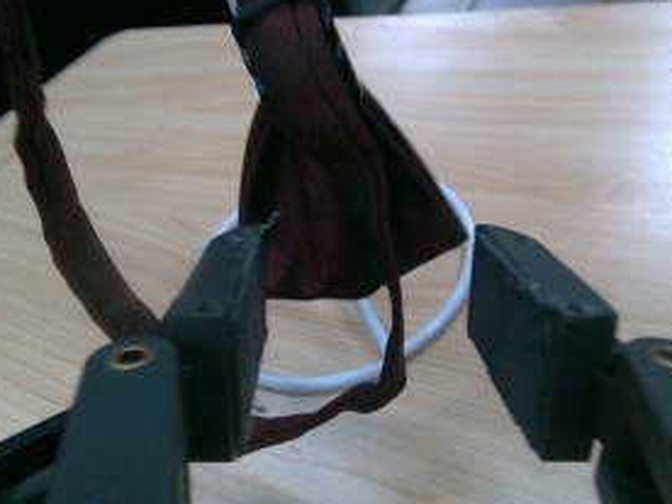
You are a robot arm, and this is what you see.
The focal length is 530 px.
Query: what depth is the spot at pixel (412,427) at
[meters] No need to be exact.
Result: It's 0.19 meters away.
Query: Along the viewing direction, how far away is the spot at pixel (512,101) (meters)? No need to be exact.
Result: Close to 0.30 meters.
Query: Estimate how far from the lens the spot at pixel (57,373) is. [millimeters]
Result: Estimated at 244 millimeters.
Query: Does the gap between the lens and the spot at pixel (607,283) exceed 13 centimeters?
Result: Yes.
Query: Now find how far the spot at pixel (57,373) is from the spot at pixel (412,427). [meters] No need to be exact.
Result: About 0.17 meters, straight-line.
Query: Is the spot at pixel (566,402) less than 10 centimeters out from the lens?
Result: Yes.
